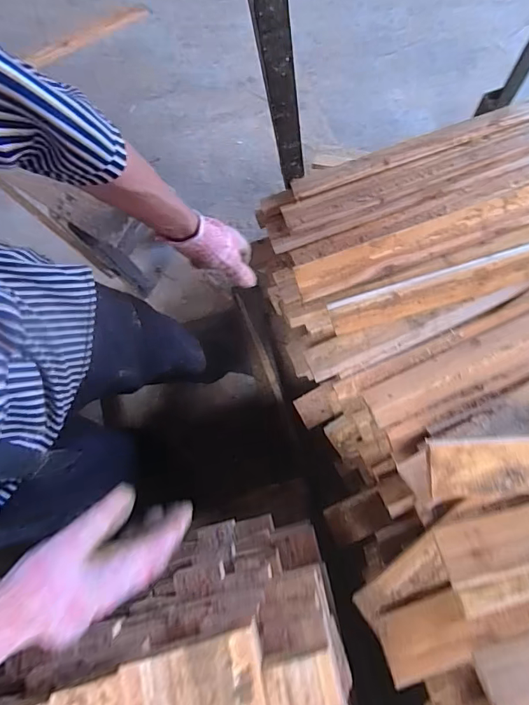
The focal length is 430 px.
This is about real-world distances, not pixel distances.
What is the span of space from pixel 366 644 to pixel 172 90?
1.580m

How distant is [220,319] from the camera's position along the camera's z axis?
119.9cm

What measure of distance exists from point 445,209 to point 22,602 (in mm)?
749

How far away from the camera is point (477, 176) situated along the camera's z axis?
2.305 ft

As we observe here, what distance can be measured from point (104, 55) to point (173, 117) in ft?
1.306

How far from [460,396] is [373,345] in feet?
0.519

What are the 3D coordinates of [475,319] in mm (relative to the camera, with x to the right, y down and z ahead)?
(364, -60, 707)

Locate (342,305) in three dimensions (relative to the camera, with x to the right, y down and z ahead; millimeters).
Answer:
(132, -84, 716)

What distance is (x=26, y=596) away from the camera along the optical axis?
0.367m

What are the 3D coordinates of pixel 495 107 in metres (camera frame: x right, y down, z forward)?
(0.436, -0.466, 0.725)

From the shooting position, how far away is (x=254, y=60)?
1357 mm

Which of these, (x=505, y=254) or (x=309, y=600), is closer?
(x=309, y=600)

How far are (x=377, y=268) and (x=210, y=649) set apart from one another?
555 mm

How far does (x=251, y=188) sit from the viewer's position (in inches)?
51.70

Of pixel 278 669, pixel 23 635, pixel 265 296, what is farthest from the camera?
pixel 265 296

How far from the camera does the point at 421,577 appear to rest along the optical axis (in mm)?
555

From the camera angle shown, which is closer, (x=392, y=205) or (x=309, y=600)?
(x=309, y=600)

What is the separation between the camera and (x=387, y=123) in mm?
1282

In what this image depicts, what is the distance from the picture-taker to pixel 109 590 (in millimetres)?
400

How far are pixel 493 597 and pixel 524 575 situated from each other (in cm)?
4.4

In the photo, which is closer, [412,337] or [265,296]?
[412,337]

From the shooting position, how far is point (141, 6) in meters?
1.452

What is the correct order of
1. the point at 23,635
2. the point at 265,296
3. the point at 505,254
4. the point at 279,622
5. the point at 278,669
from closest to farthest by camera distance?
the point at 23,635, the point at 278,669, the point at 279,622, the point at 505,254, the point at 265,296
